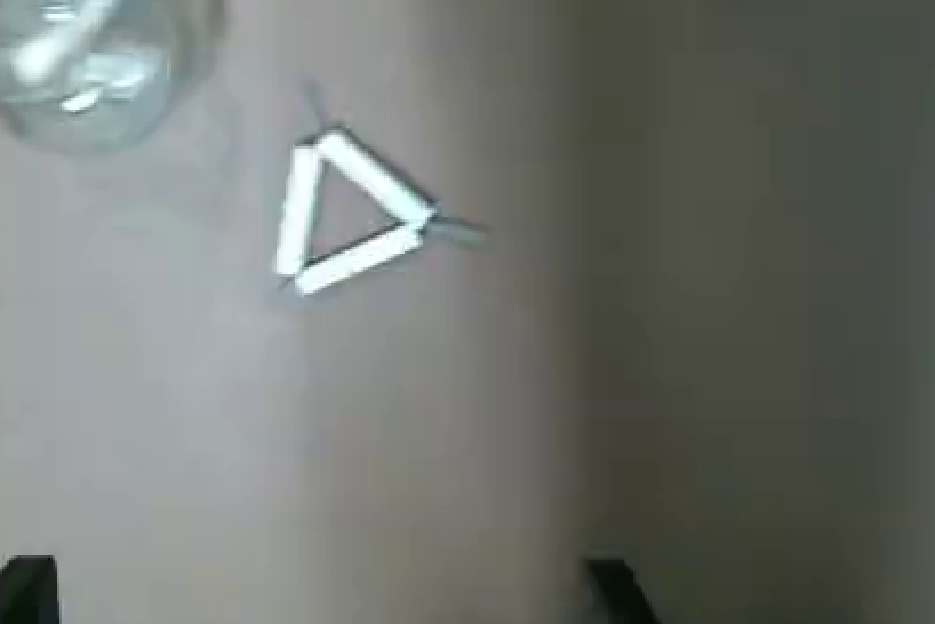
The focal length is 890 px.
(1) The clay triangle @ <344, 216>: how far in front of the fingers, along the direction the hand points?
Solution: 0.229 meters.
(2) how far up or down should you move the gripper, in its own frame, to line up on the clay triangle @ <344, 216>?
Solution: 0.051 meters up.
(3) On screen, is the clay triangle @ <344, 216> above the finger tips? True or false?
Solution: True.
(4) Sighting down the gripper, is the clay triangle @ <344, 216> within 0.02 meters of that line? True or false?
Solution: False.
